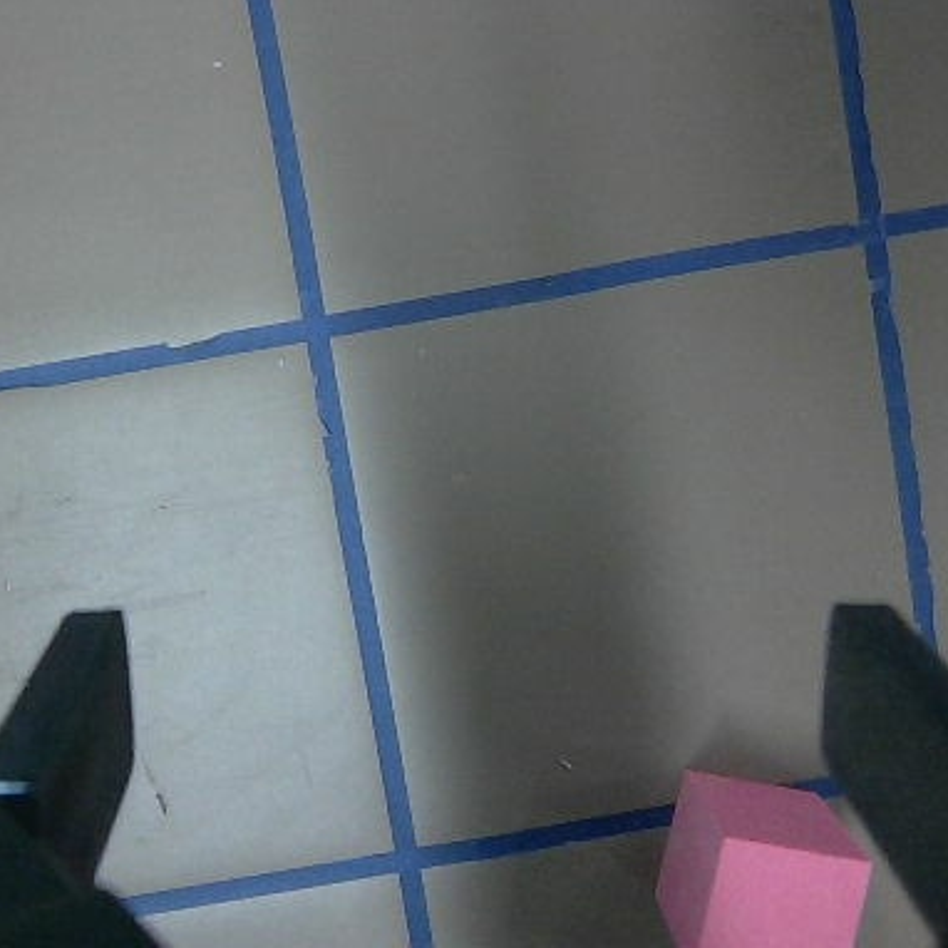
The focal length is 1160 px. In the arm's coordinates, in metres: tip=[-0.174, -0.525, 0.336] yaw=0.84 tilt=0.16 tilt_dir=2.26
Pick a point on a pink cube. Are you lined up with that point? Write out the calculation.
Pink cube: at (760, 872)
Going straight down, the gripper lands at: (419, 400)
Error right in the image ≈ 0.129 m
Error up in the image ≈ -0.180 m
Image right, in the arm's axes = (cos(yaw), sin(yaw)) = (cos(0.84), sin(0.84)) = (0.667, 0.745)
Image up, in the arm's axes = (-sin(yaw), cos(yaw)) = (-0.745, 0.667)
Move = error right · image right + error up · image up = 0.129 · (0.667, 0.745) + (-0.180) · (-0.745, 0.667) = (0.220, -0.024) m
Goal = tip + move = (-0.174, -0.525) + (0.220, -0.024) = (0.046, -0.549) m
Length of the move = √(0.220² + (-0.024)²) = 0.221 m
Lined up (within 0.02 m)? 0.221 ≥ 0.02, so no
